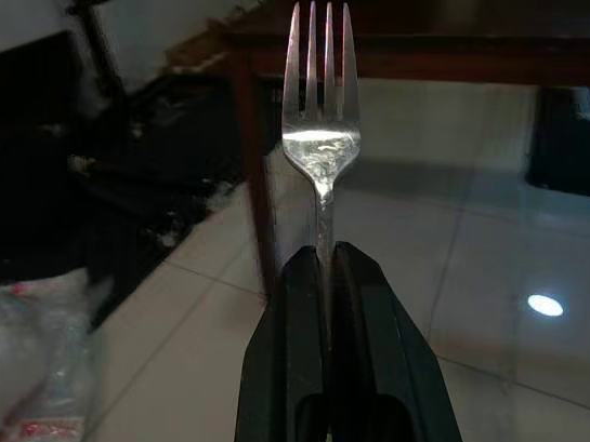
the silver fork at x=322, y=120 distance from viewpoint (cm): 12.4
estimated depth of pixel x=333, y=303 (cm): 9.1
viewer distance to pixel x=191, y=334 (cm): 101.2
depth to pixel x=540, y=413 (cm): 84.4
measured depth of pixel x=139, y=379 (cm): 93.3
depth order pixel x=93, y=418 vs pixel x=297, y=294 - farther: pixel x=93, y=418
camera-to-pixel x=115, y=308 distance (cm): 108.5
distance between the silver fork at x=322, y=120 and pixel x=115, y=308 (cm): 109.1
